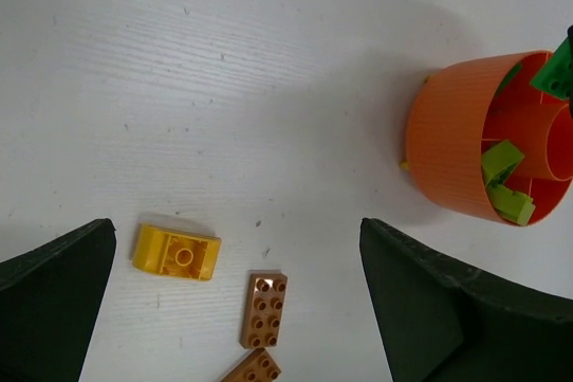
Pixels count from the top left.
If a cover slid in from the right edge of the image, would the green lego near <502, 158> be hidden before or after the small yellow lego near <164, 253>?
before
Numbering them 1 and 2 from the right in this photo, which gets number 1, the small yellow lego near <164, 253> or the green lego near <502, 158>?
the green lego
